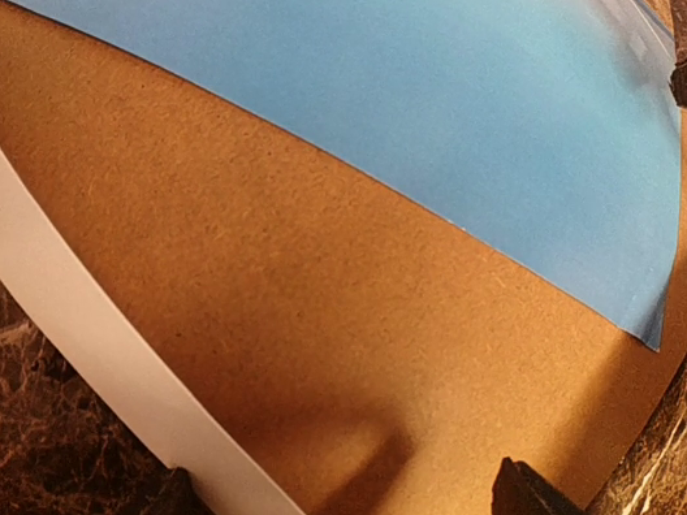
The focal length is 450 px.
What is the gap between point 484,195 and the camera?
0.13 metres

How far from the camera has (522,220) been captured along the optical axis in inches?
5.39

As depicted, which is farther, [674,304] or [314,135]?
[674,304]

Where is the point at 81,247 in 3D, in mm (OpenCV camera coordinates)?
(-61, -2, 91)

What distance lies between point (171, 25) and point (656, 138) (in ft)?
0.71

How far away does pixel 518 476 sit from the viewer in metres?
0.08

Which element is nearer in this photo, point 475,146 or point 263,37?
point 263,37

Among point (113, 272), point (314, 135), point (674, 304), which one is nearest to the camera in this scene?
point (113, 272)

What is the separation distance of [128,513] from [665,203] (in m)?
0.23

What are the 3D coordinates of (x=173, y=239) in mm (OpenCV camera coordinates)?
(-40, -4, 100)

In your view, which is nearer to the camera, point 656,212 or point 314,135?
point 314,135

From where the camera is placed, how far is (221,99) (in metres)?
0.11

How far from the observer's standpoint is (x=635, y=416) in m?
0.15

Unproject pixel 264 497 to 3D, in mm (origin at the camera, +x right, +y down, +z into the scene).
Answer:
(-19, 58, 97)

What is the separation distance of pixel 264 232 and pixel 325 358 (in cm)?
3.5

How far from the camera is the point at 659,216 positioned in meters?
0.17

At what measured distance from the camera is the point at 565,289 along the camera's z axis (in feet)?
0.46

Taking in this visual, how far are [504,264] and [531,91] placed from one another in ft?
0.22

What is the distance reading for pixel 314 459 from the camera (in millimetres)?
105

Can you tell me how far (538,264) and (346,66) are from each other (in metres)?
0.09

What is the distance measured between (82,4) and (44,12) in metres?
0.01

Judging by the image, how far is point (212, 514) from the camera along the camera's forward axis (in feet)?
0.31

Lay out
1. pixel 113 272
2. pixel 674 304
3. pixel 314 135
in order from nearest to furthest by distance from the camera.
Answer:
pixel 113 272, pixel 314 135, pixel 674 304
